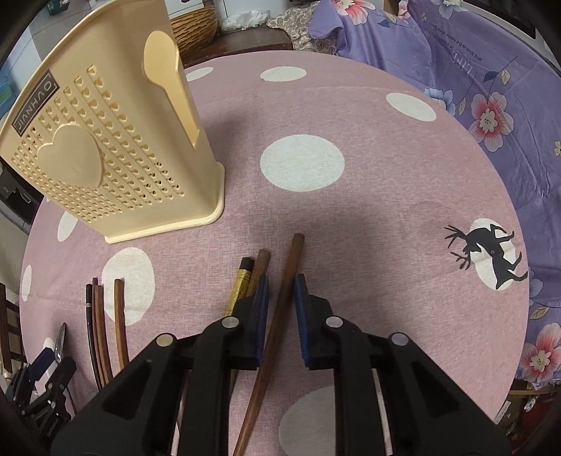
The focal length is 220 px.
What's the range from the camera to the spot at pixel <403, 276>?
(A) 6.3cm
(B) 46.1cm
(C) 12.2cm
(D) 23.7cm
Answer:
C
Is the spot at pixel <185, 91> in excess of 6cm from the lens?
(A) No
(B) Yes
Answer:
B
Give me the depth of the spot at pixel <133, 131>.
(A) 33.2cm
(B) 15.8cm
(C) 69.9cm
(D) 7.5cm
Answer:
D
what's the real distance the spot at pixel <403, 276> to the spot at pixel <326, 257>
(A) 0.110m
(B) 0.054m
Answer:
B
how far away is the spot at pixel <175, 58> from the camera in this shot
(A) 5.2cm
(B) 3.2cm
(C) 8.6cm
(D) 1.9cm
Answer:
C
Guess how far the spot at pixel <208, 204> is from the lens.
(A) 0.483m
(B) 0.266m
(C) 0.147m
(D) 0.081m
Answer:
C
